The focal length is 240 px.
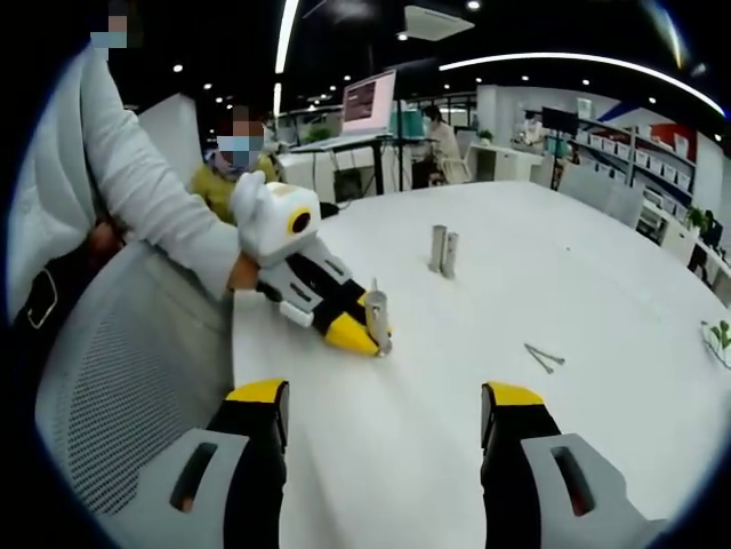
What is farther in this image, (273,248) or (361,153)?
(361,153)

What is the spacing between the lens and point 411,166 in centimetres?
219.6

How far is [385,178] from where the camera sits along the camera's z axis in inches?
81.85

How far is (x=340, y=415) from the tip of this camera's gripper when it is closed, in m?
0.077

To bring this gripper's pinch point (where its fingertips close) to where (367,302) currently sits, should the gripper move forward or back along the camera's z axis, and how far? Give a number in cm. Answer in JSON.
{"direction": "forward", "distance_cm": 6.6}

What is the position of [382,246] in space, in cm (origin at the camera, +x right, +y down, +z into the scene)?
(0.9, -5.5, 41.1)

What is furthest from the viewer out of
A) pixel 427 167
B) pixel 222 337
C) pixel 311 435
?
pixel 427 167

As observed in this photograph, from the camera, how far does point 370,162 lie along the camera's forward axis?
77.60 inches

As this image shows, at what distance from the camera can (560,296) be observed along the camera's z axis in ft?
0.881

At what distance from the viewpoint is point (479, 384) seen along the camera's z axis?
7.35 inches

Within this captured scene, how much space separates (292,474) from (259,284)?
17.0 centimetres

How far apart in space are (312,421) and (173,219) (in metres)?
0.252

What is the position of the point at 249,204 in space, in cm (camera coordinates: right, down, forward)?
(-10.6, -6.2, 17.6)

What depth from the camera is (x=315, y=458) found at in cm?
14.1

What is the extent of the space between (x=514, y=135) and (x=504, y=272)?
5383 millimetres

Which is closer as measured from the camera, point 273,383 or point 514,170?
point 273,383

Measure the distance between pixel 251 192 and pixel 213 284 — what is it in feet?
0.411

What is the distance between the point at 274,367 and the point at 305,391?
0.150ft

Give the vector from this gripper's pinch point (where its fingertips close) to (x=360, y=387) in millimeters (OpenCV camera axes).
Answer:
(-18, 33, 71)

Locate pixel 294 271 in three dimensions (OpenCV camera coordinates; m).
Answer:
(-0.087, -0.008, 0.246)

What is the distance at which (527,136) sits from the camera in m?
3.228

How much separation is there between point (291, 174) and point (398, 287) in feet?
6.116

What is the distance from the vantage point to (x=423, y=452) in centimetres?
14.3

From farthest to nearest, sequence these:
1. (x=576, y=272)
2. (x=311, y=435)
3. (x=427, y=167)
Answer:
(x=427, y=167) > (x=576, y=272) > (x=311, y=435)

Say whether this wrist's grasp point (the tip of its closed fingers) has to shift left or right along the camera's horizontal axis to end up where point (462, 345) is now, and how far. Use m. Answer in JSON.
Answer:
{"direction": "right", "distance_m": 0.082}

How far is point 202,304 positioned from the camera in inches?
9.80

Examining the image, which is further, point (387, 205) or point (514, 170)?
point (514, 170)
